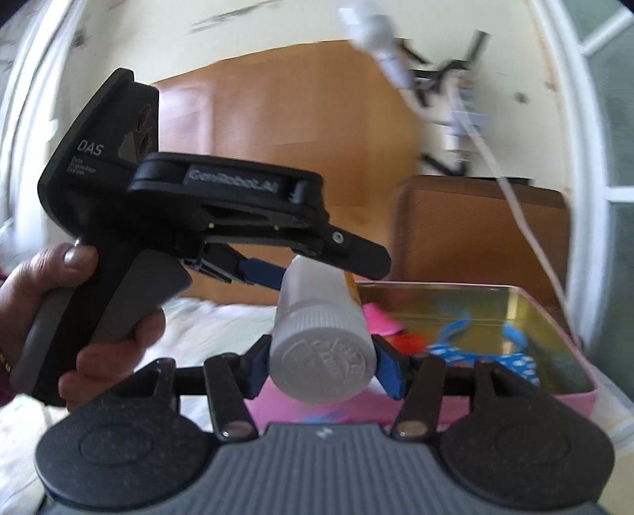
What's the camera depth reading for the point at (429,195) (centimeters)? 46.9 cm
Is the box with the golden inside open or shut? It is open, with colourful things showing inside.
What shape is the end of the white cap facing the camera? Round
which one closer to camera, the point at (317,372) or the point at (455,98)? the point at (317,372)
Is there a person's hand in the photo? Yes, a hand is visible on the left side.
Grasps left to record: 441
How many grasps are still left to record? There are 441 grasps left to record.
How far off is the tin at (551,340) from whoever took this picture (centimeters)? 25.1 cm
